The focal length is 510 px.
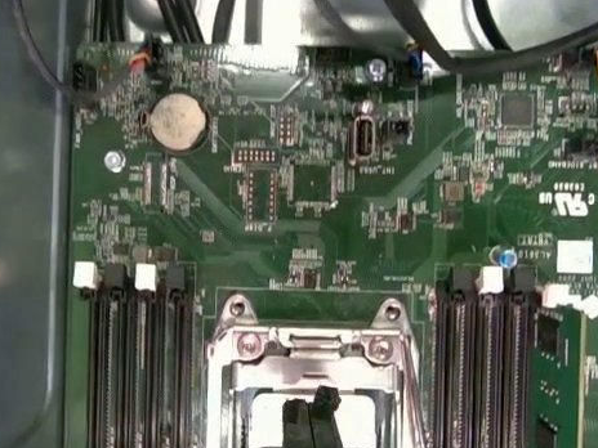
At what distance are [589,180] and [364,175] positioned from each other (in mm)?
84

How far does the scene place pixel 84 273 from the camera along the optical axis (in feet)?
0.550

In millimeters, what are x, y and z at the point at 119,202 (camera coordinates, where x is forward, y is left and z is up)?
(186, 66, 8)

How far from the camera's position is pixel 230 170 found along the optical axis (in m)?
0.187

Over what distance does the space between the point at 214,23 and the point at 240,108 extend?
41 millimetres

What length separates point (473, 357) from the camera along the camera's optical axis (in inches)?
7.36

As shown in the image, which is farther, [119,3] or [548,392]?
[119,3]

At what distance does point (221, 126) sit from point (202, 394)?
0.323 feet

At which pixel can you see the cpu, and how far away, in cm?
(255, 426), 17.9 cm

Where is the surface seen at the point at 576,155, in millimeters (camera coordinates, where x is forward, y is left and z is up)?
(190, -102, 25)

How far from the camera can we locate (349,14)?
0.202m

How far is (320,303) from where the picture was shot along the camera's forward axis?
18.9 centimetres

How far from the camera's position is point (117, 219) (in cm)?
18.6

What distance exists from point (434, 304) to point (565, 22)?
0.124m

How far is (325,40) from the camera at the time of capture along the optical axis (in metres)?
0.202

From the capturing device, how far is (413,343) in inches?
7.43
